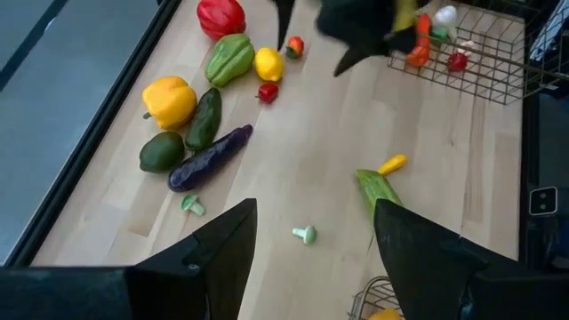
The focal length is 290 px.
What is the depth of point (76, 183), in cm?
46.1
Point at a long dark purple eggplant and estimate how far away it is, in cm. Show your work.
Pixel: (198, 168)
Edge pixels: (169, 187), (249, 137)
Apparent size = √((249 - 169)² + (187 - 137)²) = 94 px
Physical size ≈ 15.2 cm
Distance = focal length · physical size / apparent size = 290 · 15.2 / 94 = 46.9 cm
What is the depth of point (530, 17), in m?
0.61
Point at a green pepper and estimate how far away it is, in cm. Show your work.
Pixel: (229, 62)
Edge pixels: (205, 73), (251, 43)
Apparent size = √((251 - 205)² + (73 - 43)²) = 55 px
Physical size ≈ 9.6 cm
Distance = focal length · physical size / apparent size = 290 · 9.6 / 55 = 50.6 cm
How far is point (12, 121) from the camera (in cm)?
141.3
